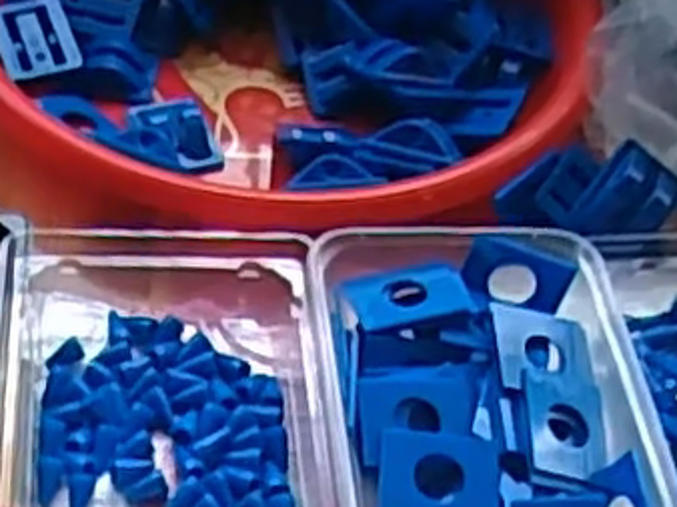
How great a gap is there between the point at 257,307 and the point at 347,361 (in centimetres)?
6.1

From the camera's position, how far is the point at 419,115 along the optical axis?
578 millimetres

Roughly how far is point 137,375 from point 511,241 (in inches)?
6.12

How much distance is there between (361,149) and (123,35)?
0.14m

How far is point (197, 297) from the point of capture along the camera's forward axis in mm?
502

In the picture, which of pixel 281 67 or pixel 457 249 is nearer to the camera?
pixel 457 249

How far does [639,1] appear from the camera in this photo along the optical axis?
546 mm

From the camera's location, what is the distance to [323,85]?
0.59 metres

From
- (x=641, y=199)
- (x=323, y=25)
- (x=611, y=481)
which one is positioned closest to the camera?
(x=611, y=481)

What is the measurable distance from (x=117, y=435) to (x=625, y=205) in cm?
23.8

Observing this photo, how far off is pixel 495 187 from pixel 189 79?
0.16 meters

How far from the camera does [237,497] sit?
1.413 ft

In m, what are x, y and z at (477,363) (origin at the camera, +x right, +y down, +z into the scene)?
(0.051, 0.041, 0.466)

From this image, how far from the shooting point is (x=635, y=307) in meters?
0.53

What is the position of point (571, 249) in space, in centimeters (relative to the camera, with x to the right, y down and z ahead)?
(8.9, -0.1, 49.7)

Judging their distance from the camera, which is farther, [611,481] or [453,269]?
[453,269]

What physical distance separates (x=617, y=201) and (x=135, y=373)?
0.22m

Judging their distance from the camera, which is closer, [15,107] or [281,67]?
[15,107]

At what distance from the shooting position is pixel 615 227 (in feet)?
1.79

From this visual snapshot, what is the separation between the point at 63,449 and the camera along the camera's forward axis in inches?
17.11

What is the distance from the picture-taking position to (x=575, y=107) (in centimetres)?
56.9

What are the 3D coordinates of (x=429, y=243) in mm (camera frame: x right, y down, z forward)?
(35, -4, 498)

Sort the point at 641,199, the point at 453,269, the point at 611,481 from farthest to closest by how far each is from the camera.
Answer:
the point at 641,199
the point at 453,269
the point at 611,481
